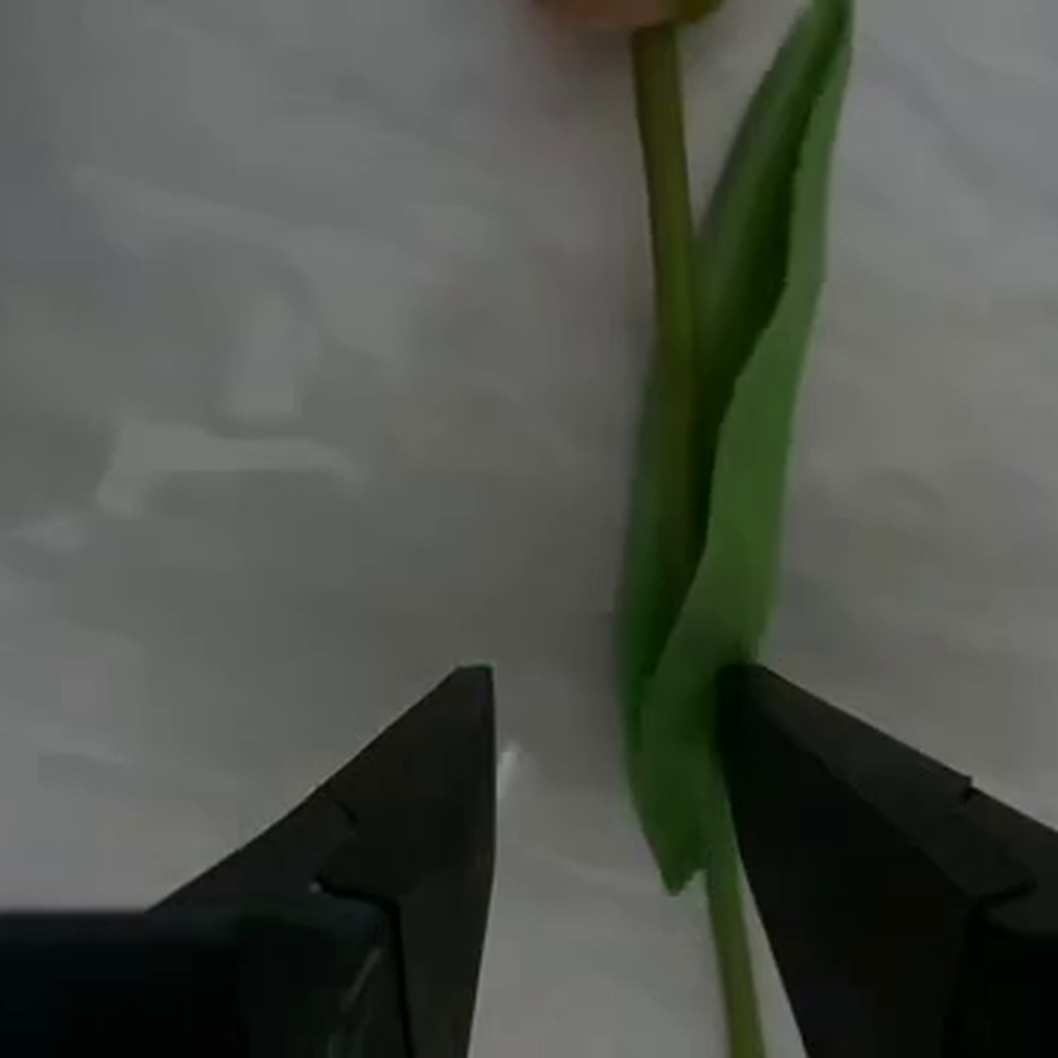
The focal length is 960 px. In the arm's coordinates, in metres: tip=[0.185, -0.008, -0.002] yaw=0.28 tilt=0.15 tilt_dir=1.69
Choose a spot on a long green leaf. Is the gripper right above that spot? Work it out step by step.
Long green leaf: at (736, 530)
Going straight down, the gripper lands at: (606, 677)
Gap right in the picture ≈ 0.015 m
Gap up in the picture ≈ 0.019 m
Picture right, in the arm's axes = (cos(yaw), sin(yaw)) = (cos(0.28), sin(0.28)) = (0.961, 0.276)
Picture up, in the arm's axes = (-sin(yaw), cos(yaw)) = (-0.276, 0.961)
Move = gap right × picture right + gap up × picture up = 0.015 × (0.961, 0.276) + 0.019 × (-0.276, 0.961) = (0.009, 0.022) m
New position = tip + move = (0.185, -0.008) + (0.009, 0.022) = (0.194, 0.014) m
Distance to move = √(0.009² + 0.022²) = 0.024 m
Lined up (within 0.02 m)? 0.024 ≥ 0.02, so no
